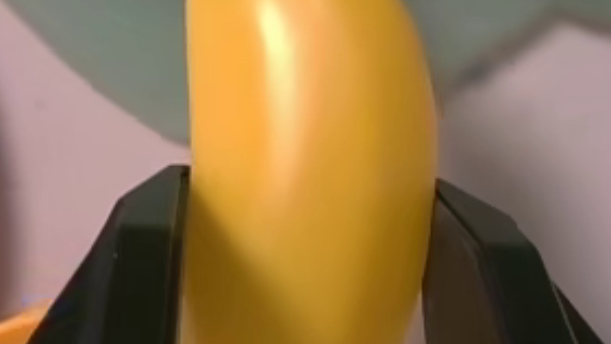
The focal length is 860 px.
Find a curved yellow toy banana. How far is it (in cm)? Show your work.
Pixel: (314, 120)
Endpoints: (193, 179), (434, 174)
Size in the image = sqrt((434 - 193)^2 + (179 - 174)^2) = 241 px
Physical size: about 3.3 cm
Depth = focal length * physical size / size in the image = 860 * 3.3 / 241 = 11.8 cm
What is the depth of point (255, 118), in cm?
11.2
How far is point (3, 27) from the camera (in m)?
0.213
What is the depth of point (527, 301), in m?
0.096
